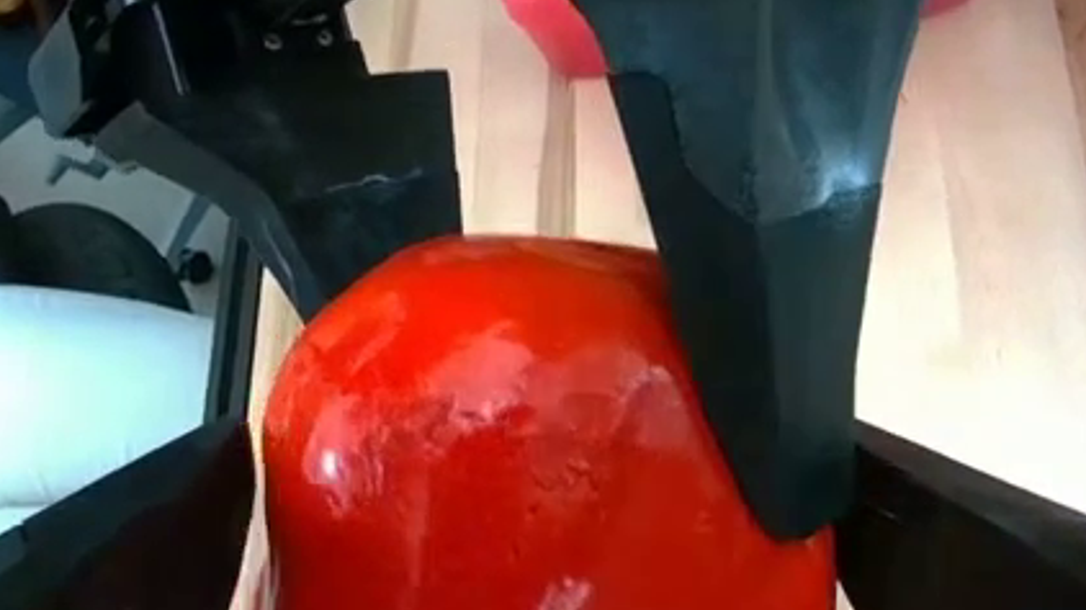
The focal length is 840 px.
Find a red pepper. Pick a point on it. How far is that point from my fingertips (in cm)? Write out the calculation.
Where the fingertips would meet: at (536, 457), depth ≈ 10.9 cm
Red pepper: at (539, 608), depth ≈ 8.8 cm
Forward = object depth - fingertip depth = 8.8 - 10.9 = -2.1 cm
Right of the fingertips ≈ -0.2 cm
Down from the fingertips ≈ 1.2 cm
Straight-line distance = sqrt(forward^2 + right^2 + down^2) = sqrt((-2.1)^2 + (-0.2)^2 + 1.2^2) = 2.4 cm
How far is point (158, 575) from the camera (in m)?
0.079
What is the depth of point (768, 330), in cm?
7.9
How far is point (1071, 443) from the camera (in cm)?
26.3
